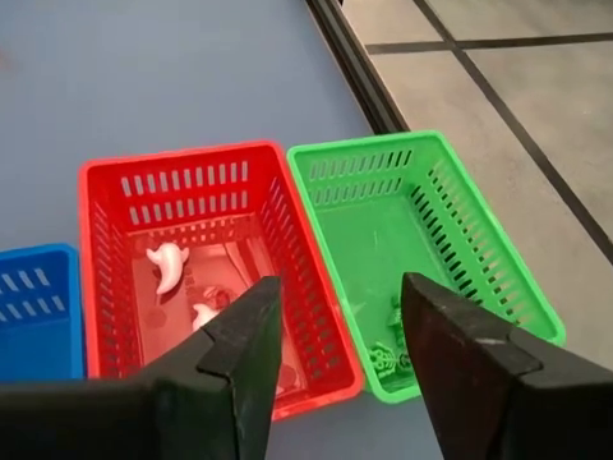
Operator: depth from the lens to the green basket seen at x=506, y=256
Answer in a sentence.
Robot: From the viewpoint of this photo, the green basket seen at x=506, y=256 is 24.4 cm away.
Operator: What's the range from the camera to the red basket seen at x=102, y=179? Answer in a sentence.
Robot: The red basket seen at x=102, y=179 has a depth from the camera of 22.8 cm.
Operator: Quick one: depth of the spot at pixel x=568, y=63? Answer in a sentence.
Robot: The spot at pixel x=568, y=63 appears at a camera distance of 208.6 cm.
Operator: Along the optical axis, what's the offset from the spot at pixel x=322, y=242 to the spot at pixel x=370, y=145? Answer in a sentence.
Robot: Behind the spot at pixel x=322, y=242, at a greater camera distance, sits the spot at pixel x=370, y=145, by 5.0 cm.
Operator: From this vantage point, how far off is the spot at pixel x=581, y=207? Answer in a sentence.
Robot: The depth of the spot at pixel x=581, y=207 is 154.4 cm.
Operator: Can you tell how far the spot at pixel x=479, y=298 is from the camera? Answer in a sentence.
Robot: From where the picture was taken, the spot at pixel x=479, y=298 is about 26.4 cm away.
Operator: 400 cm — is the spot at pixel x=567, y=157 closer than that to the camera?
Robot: Yes.
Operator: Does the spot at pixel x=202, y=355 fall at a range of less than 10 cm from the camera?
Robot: Yes.
